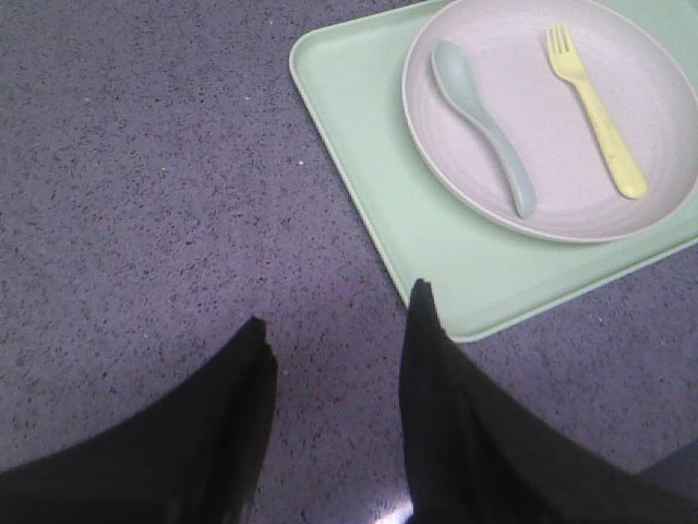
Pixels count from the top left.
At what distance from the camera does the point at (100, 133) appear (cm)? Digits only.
38.0
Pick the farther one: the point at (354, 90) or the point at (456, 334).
point at (354, 90)
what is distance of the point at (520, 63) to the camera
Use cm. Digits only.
44.0
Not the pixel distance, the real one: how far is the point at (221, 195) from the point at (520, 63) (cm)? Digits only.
26.4
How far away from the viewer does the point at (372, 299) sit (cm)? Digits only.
34.8
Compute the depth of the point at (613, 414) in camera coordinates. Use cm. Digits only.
33.3
